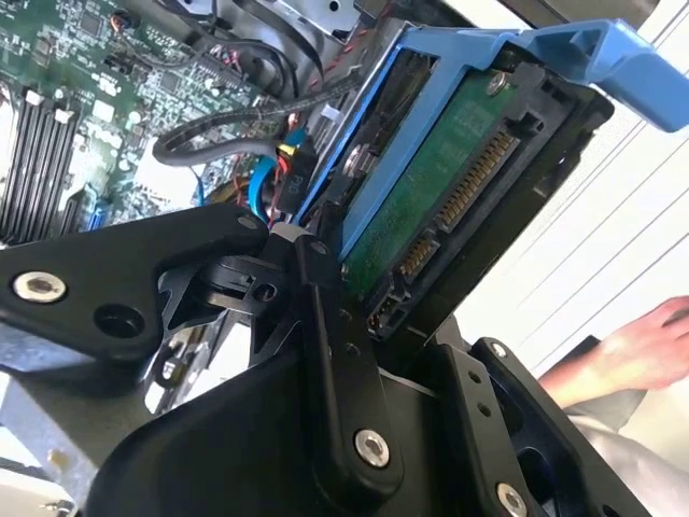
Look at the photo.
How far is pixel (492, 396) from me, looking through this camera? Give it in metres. 0.09 metres
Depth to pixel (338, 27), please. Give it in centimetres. 22 centimetres
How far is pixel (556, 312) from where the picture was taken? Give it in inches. 17 inches
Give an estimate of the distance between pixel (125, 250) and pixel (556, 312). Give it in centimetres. 43 centimetres
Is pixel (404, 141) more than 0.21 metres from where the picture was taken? No
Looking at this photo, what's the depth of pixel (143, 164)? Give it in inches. 13 inches
